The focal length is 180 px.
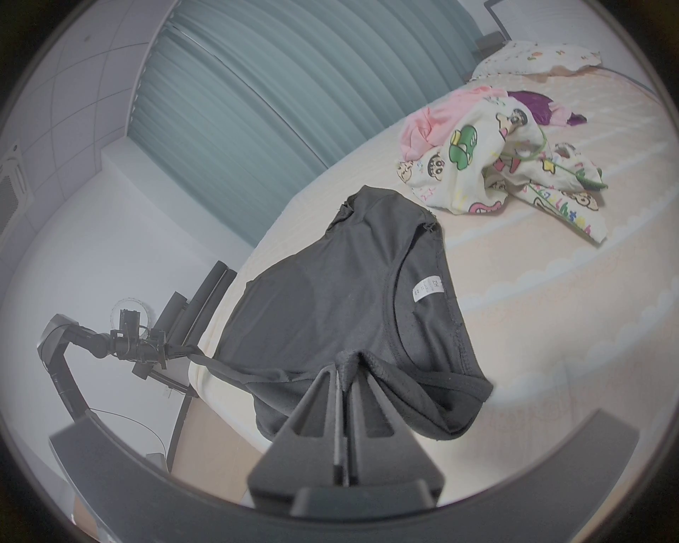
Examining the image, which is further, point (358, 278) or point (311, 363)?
point (358, 278)

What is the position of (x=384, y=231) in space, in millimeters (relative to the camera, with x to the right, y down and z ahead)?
(64, -58, 257)

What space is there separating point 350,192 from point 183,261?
2.321 metres

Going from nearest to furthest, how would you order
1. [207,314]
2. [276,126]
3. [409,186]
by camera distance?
[409,186]
[276,126]
[207,314]

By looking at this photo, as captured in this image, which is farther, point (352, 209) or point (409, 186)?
point (352, 209)

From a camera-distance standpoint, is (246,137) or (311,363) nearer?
(311,363)

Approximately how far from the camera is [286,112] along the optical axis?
119.3 cm

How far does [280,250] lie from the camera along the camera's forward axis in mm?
627

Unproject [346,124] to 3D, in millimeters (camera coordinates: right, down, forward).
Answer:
(50, -1168, 1213)

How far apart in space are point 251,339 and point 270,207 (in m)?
1.968

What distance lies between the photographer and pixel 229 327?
48.6 centimetres

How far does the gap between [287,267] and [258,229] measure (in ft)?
7.069

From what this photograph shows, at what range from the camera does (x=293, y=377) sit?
0.209 m

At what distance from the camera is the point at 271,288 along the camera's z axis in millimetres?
438

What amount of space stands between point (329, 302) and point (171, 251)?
8.238 feet

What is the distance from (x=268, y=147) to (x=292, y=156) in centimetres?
26.1

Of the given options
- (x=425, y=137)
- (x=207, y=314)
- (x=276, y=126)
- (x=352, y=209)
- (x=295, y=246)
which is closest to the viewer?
(x=425, y=137)

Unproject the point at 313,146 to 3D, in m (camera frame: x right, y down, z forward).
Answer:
(-0.224, -1.088, 1.389)

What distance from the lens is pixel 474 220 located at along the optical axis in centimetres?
17.8

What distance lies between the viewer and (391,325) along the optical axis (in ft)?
0.540

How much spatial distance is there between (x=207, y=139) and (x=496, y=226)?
2356 mm

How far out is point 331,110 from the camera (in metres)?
1.143

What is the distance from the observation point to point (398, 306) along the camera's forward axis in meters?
0.179
